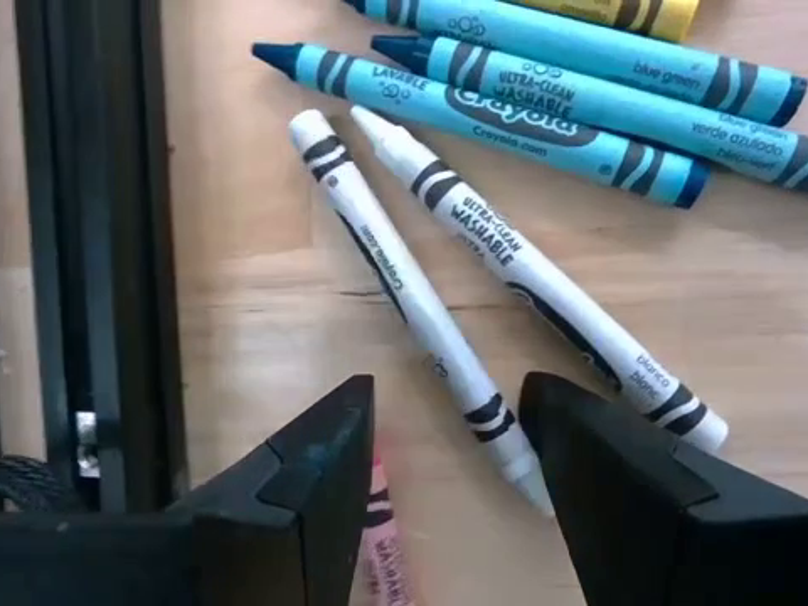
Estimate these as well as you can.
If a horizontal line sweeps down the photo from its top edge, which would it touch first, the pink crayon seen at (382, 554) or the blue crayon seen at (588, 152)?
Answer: the blue crayon
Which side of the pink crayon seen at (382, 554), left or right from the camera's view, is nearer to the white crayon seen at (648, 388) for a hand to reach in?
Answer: right
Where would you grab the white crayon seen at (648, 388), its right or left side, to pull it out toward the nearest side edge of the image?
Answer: right
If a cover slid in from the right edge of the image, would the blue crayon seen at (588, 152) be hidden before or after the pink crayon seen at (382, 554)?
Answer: before
